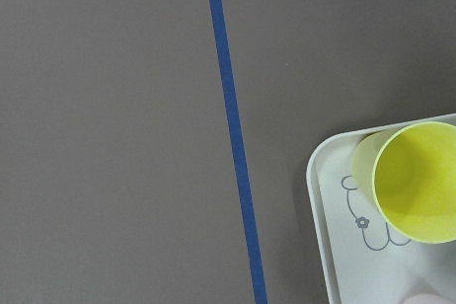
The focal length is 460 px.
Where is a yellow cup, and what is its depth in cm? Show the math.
Location: (431, 181)
Edges: (411, 124), (437, 243)
Size in pixels = √((437 − 411)² + (243 − 124)²) = 122 px
Real size ≈ 8.5 cm
Depth = focal length × real size / size in pixels = 460 × 8.5 / 122 = 32.0 cm
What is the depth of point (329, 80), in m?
0.380
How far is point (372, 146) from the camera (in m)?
0.329
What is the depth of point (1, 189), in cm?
37.9
